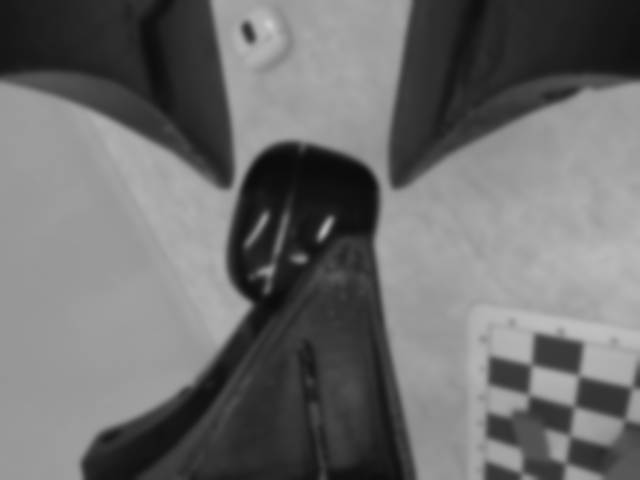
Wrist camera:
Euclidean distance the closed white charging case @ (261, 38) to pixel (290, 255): 303 millimeters
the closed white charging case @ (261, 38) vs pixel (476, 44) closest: pixel (476, 44)
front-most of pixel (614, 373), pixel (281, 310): pixel (281, 310)
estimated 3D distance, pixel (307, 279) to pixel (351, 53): 293 millimeters
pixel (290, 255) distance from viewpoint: 126 millimeters
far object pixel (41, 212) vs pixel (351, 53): pixel (41, 212)
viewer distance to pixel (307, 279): 121 millimeters
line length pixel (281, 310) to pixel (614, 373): 369 millimeters
